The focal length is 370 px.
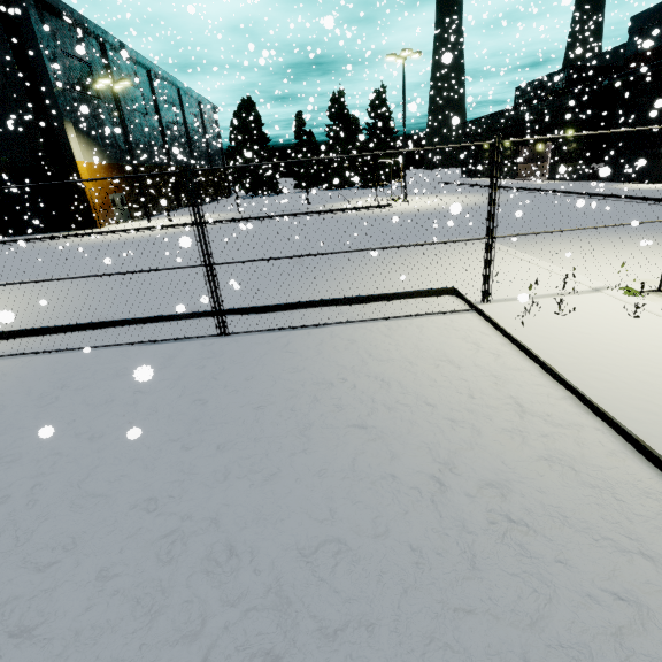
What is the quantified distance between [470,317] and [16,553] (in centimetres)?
690

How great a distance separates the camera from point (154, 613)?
2687 millimetres

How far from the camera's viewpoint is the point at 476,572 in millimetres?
2721

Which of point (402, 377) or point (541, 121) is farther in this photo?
point (541, 121)

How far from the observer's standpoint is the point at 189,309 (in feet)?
27.8

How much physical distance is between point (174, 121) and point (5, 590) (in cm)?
5834

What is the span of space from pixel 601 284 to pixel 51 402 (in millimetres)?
10117

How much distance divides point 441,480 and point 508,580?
960 millimetres

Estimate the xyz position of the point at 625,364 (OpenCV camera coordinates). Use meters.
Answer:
(3.85, 0.44, 4.77)

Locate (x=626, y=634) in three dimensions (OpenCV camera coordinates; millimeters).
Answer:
(1835, 1880, 2301)

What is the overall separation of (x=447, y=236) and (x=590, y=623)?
1447 centimetres

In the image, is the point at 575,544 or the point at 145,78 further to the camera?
the point at 145,78

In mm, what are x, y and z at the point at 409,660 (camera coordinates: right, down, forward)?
(484, 2010, 2289)

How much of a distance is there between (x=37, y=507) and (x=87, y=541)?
88 cm

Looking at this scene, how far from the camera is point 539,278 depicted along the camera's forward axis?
828 cm

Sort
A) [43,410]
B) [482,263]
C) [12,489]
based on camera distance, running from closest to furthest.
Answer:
[12,489]
[43,410]
[482,263]

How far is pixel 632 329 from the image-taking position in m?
5.66

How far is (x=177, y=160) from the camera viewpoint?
48.8 meters

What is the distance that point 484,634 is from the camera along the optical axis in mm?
2372

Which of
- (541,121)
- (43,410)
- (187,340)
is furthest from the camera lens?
(541,121)

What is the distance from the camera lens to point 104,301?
975 centimetres

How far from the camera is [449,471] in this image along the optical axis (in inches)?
142

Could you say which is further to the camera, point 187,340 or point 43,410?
point 187,340
